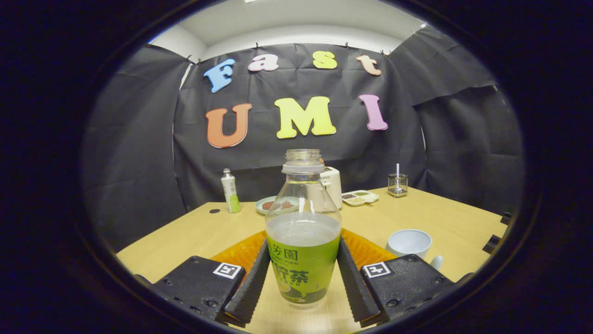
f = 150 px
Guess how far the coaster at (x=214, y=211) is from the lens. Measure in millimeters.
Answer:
582 mm
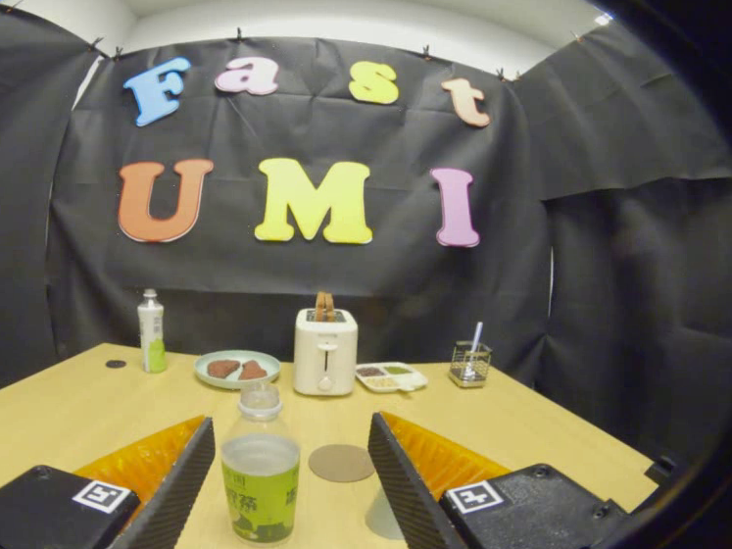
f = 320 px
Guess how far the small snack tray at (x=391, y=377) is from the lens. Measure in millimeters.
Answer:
679 mm
